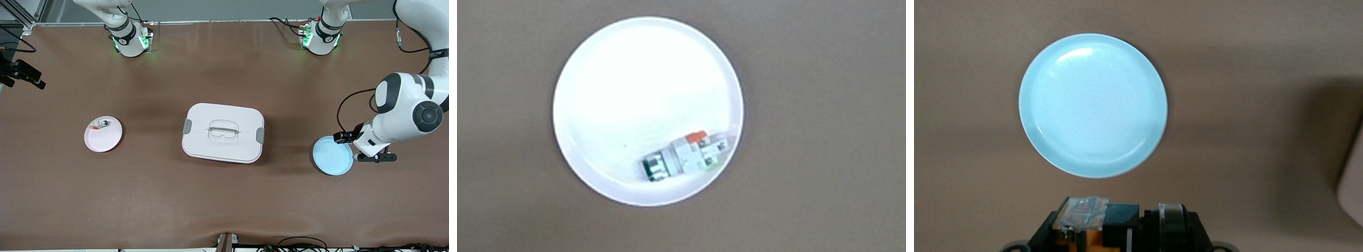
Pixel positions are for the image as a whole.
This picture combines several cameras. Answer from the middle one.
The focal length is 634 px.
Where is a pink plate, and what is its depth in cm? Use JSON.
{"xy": [624, 100], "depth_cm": 62.6}
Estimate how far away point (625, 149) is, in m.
0.631
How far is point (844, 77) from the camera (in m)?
0.626
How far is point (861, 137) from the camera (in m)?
0.631
